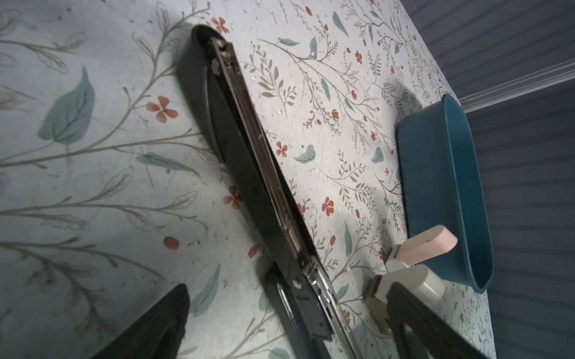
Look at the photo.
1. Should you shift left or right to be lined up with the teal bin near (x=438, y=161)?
right
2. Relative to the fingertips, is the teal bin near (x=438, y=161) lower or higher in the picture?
higher
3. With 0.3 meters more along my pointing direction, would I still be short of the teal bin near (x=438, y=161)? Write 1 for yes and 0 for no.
0
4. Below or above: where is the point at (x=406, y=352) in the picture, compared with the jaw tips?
below
